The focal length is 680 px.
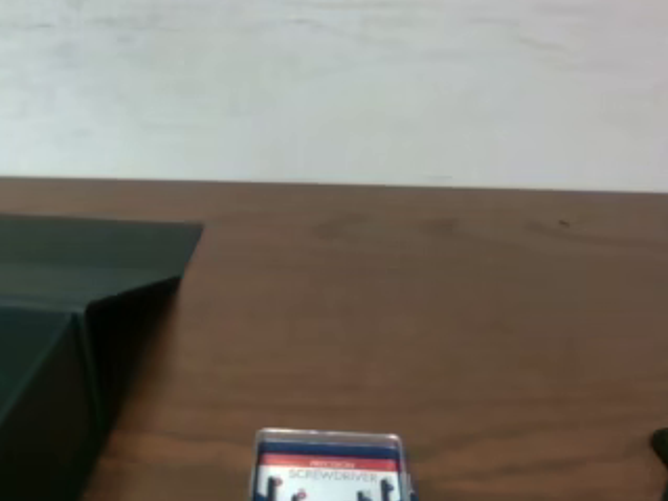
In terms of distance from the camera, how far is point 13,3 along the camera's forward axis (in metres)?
0.537

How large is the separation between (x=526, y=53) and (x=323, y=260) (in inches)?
9.32

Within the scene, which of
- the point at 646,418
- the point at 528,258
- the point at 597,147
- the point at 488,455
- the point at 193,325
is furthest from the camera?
the point at 597,147

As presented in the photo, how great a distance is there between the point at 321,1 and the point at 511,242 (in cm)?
23.8

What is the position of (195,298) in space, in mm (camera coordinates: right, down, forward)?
(-93, 32, 448)

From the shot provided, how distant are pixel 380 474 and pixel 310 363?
9.2cm

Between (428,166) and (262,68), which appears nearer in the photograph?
(262,68)

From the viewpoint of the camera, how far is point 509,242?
1.776 ft

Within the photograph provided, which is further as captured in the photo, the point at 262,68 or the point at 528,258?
the point at 262,68

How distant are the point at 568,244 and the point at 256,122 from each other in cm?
26.8

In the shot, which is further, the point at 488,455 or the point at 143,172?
the point at 143,172

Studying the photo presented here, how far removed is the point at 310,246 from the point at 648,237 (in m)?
0.262

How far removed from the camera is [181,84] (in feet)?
1.865

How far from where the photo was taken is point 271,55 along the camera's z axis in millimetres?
557

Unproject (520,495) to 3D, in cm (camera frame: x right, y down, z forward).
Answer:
(8.4, 11.2, 31.9)

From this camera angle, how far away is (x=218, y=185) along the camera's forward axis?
0.609 metres

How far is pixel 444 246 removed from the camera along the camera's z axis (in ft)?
1.736

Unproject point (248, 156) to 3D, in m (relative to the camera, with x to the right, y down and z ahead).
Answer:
(-0.077, -0.083, 0.599)

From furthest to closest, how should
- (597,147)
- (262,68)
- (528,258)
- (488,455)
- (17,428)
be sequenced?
(597,147), (262,68), (528,258), (488,455), (17,428)

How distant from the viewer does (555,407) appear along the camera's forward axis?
0.376 meters

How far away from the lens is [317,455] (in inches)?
12.87

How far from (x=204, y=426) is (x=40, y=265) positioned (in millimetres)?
210

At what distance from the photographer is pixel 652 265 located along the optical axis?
20.53 inches
